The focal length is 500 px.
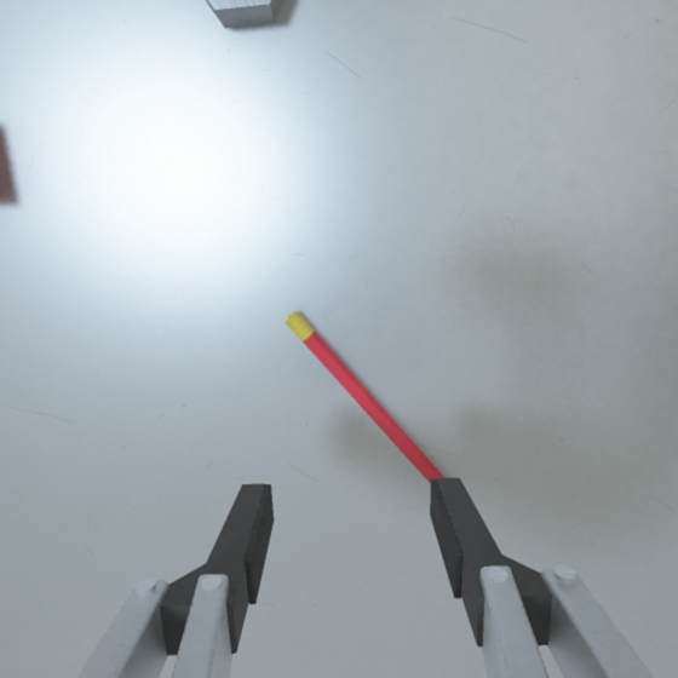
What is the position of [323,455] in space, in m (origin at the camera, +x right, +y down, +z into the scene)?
(-0.008, 0.063, 0.268)

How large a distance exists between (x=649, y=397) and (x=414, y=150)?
0.180 metres

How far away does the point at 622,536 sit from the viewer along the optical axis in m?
0.285

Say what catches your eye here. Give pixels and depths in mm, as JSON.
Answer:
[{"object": "pencil", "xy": [361, 395], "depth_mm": 252}]

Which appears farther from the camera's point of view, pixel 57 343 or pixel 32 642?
pixel 32 642

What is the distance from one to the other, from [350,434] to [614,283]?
15.5 cm

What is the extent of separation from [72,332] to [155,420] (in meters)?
0.061

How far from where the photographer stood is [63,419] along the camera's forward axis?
0.853 feet

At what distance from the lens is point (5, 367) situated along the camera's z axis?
0.829ft

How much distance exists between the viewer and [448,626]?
29.7cm

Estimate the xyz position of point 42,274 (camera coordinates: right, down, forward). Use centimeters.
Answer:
(-14.4, -3.2, 24.2)

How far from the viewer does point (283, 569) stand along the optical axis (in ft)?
0.935

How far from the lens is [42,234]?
0.779 feet

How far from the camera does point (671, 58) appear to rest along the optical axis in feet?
0.740

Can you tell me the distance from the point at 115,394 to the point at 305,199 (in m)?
0.140

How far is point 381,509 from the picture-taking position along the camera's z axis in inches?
10.91

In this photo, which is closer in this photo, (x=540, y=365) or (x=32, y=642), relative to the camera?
(x=540, y=365)

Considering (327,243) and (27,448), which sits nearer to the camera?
(327,243)
